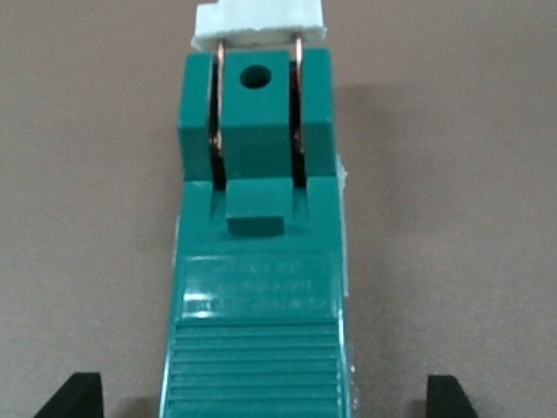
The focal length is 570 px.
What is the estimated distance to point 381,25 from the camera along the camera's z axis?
8.92 inches

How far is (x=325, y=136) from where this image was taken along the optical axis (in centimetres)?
14.6

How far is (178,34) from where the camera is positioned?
23.4 centimetres

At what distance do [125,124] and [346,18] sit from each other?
9.9 cm

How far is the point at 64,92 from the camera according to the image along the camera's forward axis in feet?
0.732

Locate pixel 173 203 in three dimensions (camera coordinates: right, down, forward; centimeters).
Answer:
(-3.5, -0.2, 19.2)

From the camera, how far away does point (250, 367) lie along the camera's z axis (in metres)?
0.131

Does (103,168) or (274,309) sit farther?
(103,168)

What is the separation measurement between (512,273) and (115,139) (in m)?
0.144

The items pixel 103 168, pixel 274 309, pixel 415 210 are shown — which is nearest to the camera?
pixel 274 309

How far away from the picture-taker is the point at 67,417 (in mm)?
134

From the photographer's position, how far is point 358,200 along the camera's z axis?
7.30 inches

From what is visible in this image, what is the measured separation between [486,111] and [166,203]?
118 mm

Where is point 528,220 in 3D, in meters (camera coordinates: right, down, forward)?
(0.079, 0.004, 0.176)

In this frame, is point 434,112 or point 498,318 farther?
point 434,112

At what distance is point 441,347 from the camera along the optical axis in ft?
0.519

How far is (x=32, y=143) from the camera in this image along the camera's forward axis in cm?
21.1

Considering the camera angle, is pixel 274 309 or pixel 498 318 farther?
pixel 498 318

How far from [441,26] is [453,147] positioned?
6.1cm

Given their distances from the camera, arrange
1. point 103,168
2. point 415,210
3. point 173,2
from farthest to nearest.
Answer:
point 173,2 > point 103,168 > point 415,210

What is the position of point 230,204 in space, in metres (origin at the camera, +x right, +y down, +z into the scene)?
(-0.012, -0.001, 0.147)

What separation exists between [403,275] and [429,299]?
10 mm

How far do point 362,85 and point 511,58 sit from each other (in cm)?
5.9
